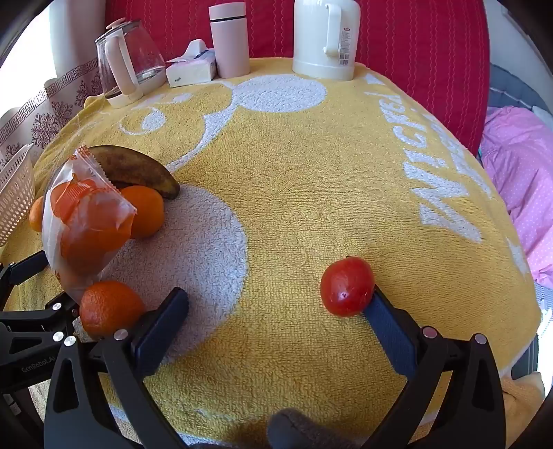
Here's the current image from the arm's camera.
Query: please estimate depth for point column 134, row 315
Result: around 0.080 metres
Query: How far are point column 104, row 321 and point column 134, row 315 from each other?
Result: around 0.017 metres
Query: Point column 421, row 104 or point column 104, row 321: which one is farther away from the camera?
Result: point column 421, row 104
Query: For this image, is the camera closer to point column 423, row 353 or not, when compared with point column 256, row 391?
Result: yes
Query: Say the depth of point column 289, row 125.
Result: around 0.201 metres
